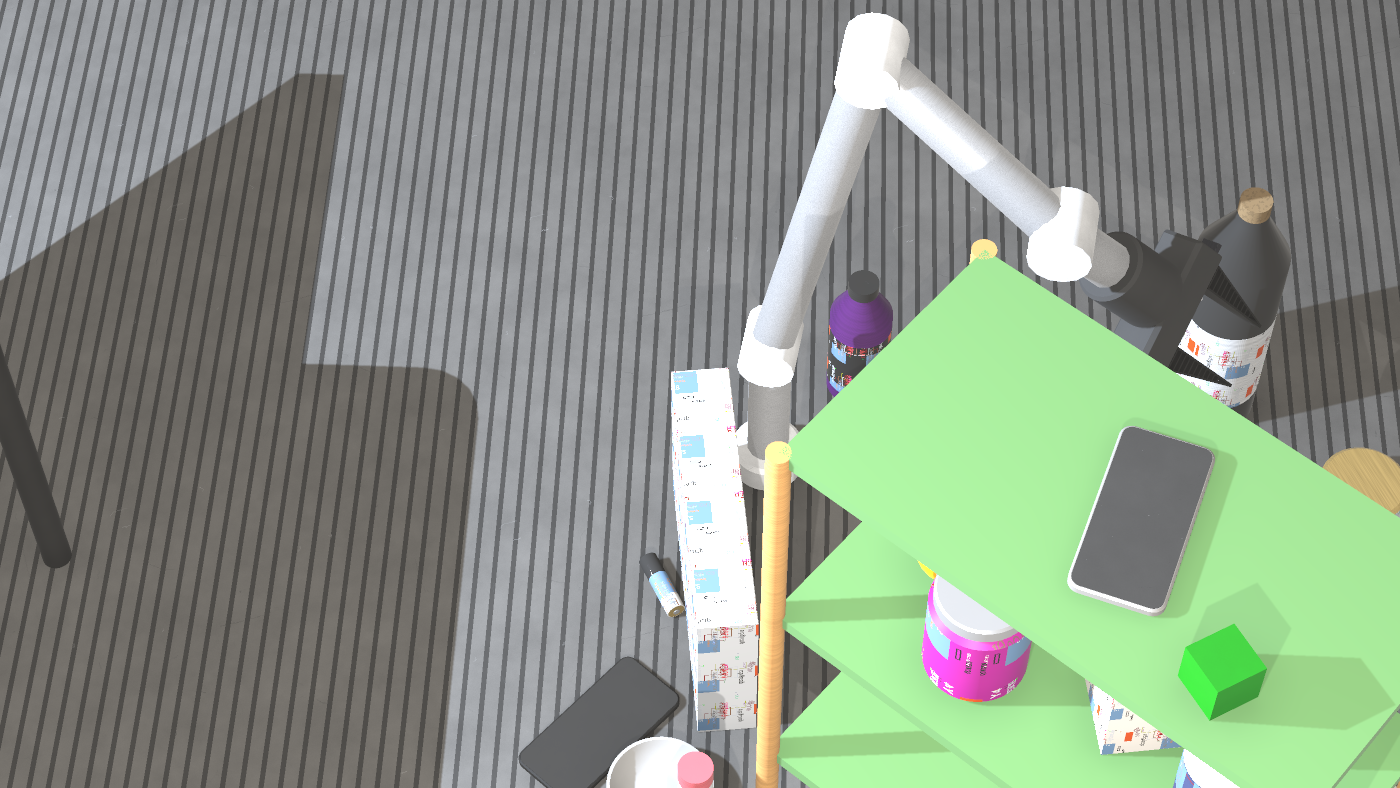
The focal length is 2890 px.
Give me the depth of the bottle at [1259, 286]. 2.66m
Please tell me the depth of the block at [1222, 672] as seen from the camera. 1.88m
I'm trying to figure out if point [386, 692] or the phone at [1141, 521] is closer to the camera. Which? the phone at [1141, 521]
